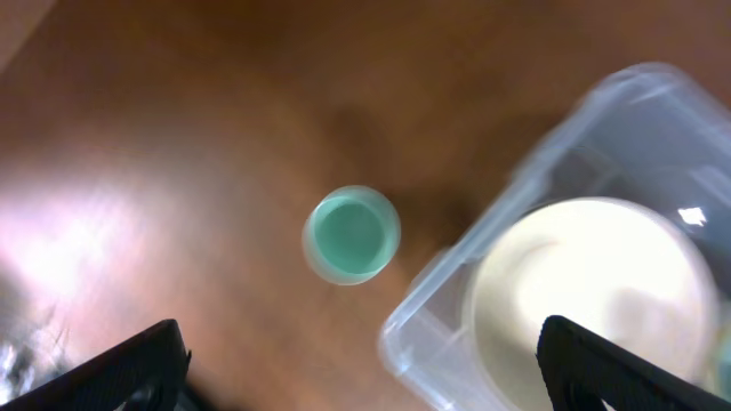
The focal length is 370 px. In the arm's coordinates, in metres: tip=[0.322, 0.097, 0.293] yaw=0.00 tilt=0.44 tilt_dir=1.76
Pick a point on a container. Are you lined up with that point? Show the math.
Container: at (637, 148)
Where the gripper would land: (389, 232)
Gap right in the picture ~ 0.214 m
Gap up in the picture ~ 0.080 m
Picture right, in the arm's axes = (cos(yaw), sin(yaw)) = (cos(0.00), sin(0.00)) = (1.000, 0.000)
Picture up, in the arm's axes = (-sin(yaw), cos(yaw)) = (0.000, 1.000)
Move = gap right * picture right + gap up * picture up = 0.214 * (1.000, 0.000) + 0.080 * (0.000, 1.000) = (0.214, 0.080) m
Goal = tip + move = (0.322, 0.097) + (0.214, 0.080) = (0.536, 0.177) m
Distance to move = sqrt(0.214**2 + 0.080**2) = 0.228 m
Lined up (within 0.02 m)? 0.228 >= 0.02, so no
